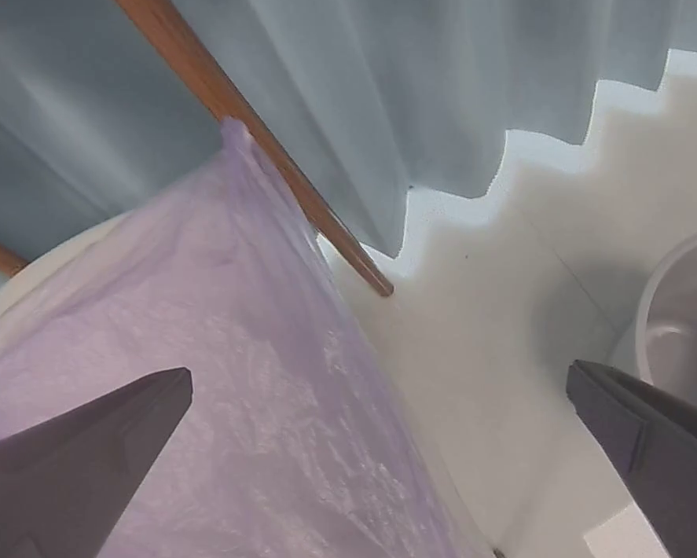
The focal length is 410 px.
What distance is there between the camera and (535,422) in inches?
20.78

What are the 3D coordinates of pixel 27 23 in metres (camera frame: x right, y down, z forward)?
(-0.255, -0.179, 0.225)

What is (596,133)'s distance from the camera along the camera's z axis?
63.8 centimetres

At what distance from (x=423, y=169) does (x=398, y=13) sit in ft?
0.933

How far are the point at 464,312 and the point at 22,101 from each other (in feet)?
1.985

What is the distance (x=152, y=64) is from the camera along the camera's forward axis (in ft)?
1.072

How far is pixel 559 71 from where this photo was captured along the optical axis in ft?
1.686

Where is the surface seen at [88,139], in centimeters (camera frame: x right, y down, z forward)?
(-24.9, -11.9, 33.3)

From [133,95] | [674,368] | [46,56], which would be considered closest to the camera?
[46,56]

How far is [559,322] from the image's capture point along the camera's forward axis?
22.01 inches

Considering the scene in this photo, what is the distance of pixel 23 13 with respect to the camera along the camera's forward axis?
0.718ft

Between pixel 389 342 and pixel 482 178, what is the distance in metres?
0.303

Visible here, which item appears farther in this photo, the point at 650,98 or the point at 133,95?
the point at 650,98

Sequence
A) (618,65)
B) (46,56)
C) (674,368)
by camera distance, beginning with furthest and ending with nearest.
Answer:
1. (618,65)
2. (674,368)
3. (46,56)

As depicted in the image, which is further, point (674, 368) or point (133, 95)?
point (674, 368)

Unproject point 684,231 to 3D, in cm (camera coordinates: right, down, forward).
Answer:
(54.7, -4.8, 54.6)

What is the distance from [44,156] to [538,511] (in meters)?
0.718

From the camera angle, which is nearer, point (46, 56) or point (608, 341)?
point (46, 56)

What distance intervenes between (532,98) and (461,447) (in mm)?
540

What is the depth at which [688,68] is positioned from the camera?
0.622 meters

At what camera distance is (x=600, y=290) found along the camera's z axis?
1.804 feet

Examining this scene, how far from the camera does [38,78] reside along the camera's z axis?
25.8 cm

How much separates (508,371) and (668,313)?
234mm
